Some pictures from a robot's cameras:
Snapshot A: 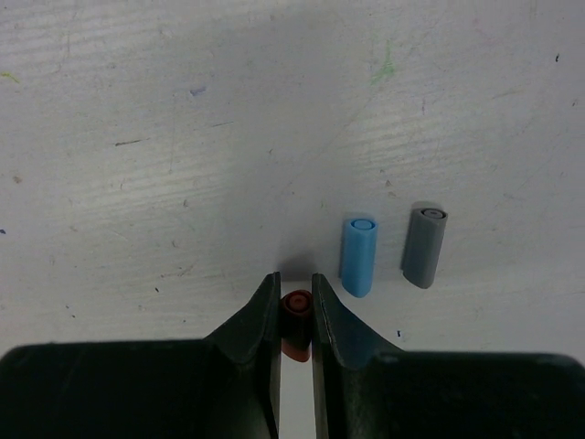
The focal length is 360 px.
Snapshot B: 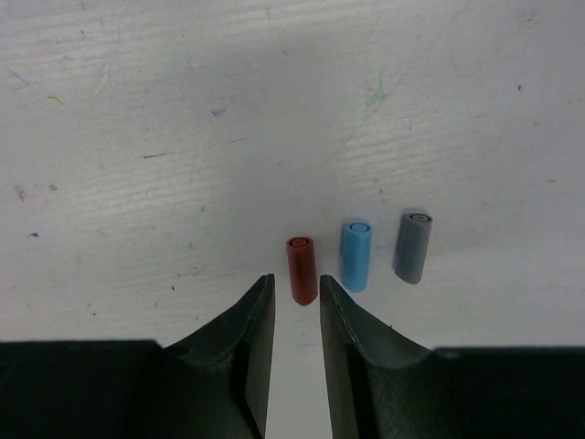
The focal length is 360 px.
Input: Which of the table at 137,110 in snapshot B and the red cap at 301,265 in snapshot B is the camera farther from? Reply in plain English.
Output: The red cap lies farther out.
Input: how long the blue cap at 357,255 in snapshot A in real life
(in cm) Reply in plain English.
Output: Roughly 3.2 centimeters.
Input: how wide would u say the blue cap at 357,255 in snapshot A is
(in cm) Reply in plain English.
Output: Just about 1.3 centimeters.
